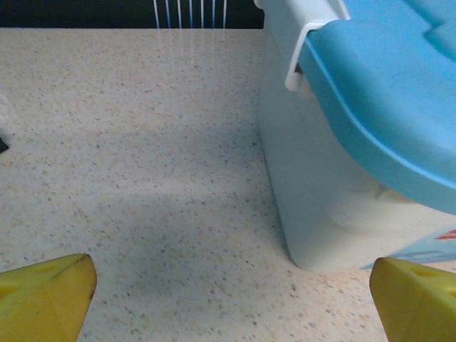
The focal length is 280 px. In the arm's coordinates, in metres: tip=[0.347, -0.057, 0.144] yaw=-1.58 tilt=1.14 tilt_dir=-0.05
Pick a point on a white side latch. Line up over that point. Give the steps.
White side latch: at (290, 19)
Spot straight below the gripper: (215, 332)
Error right in the image ≈ 0.020 m
Error up in the image ≈ 0.091 m
Image right, in the arm's axes = (cos(yaw), sin(yaw)) = (cos(-1.58), sin(-1.58)) = (-0.009, -1.000)
Image up, in the arm's axes = (-sin(yaw), cos(yaw)) = (1.000, -0.009)
Move = error right * image right + error up * image up = 0.020 * (-0.009, -1.000) + 0.091 * (1.000, -0.009) = (0.091, -0.021) m
Target = tip + move = (0.347, -0.057) + (0.091, -0.021) = (0.438, -0.078) m
Length of the move = sqrt(0.091^2 + (-0.021)^2) = 0.093 m
Already lined up (within 0.02 m)? 0.093 >= 0.02, so no
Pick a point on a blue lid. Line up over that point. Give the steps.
Blue lid: at (380, 67)
Spot straight below the gripper: (215, 332)
Error right in the image ≈ 0.042 m
Error up in the image ≈ 0.048 m
Image right, in the arm's axes = (cos(yaw), sin(yaw)) = (cos(-1.58), sin(-1.58)) = (-0.009, -1.000)
Image up, in the arm's axes = (-sin(yaw), cos(yaw)) = (1.000, -0.009)
Move = error right * image right + error up * image up = 0.042 * (-0.009, -1.000) + 0.048 * (1.000, -0.009) = (0.048, -0.042) m
Target = tip + move = (0.347, -0.057) + (0.048, -0.042) = (0.395, -0.099) m
Length of the move = sqrt(0.048^2 + (-0.042)^2) = 0.064 m
Already lined up (within 0.02 m)? 0.064 >= 0.02, so no
